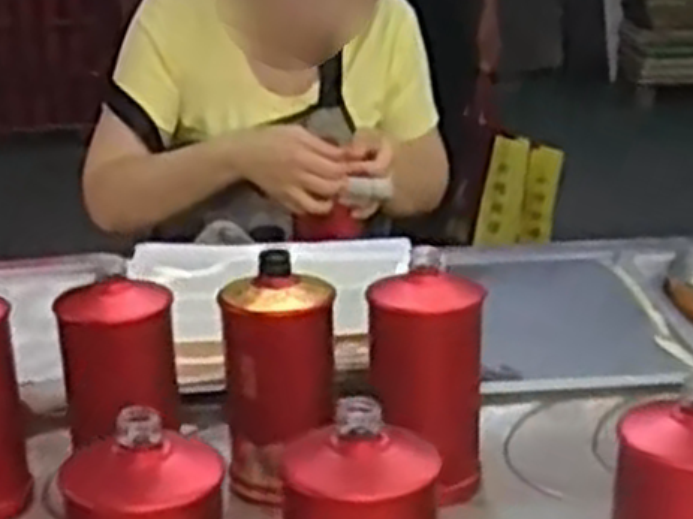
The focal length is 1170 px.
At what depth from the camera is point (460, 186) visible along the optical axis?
2.65m

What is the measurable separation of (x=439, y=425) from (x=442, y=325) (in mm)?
87

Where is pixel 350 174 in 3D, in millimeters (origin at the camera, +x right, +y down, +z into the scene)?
(4, -92, 1310)

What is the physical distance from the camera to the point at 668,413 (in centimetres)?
66.8

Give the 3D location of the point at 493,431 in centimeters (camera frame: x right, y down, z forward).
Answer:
(12.8, 15.1, 102.3)

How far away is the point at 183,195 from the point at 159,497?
2.684 feet

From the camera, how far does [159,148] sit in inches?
55.87

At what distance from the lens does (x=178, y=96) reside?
1480mm

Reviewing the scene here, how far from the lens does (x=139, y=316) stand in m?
0.87

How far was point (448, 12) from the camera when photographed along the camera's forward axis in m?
2.50

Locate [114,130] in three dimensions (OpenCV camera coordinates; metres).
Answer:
(-0.282, -0.155, 1.445)

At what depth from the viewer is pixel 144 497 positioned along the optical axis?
61.1cm

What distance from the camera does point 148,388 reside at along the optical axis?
0.89 metres

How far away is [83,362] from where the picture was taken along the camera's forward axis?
87.6 centimetres
